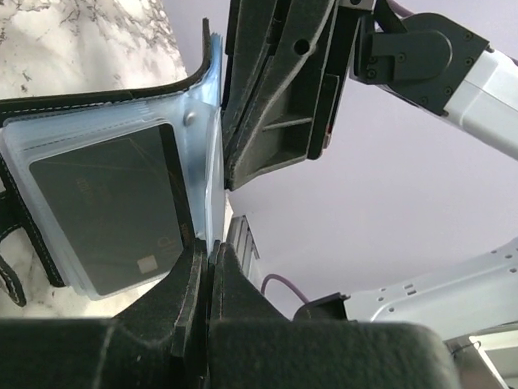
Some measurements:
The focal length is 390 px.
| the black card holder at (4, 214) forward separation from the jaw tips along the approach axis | 2.8 cm |
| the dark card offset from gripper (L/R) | 4.1 cm left |
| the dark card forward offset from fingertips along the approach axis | 2.5 cm |
